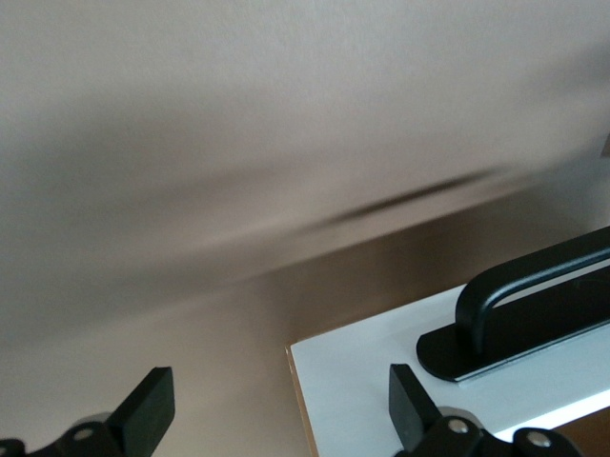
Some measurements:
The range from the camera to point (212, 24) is 219 mm.
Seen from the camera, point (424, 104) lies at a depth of 274 mm.
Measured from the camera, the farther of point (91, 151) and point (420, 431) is point (91, 151).
